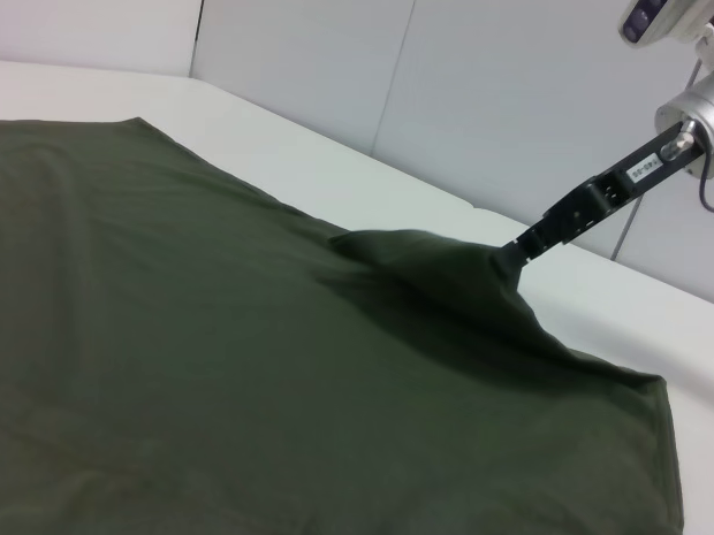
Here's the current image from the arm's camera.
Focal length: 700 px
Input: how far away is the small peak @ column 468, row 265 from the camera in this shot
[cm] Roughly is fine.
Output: 52 centimeters.
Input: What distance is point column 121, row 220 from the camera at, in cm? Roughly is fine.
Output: 55 centimeters.
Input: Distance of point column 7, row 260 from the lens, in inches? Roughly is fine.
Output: 18 inches.
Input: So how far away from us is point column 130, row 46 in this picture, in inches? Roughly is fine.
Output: 41 inches.
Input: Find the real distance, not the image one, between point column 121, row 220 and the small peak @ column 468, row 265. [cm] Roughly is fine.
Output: 27 centimeters.
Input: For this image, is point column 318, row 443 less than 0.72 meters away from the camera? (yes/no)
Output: Yes.
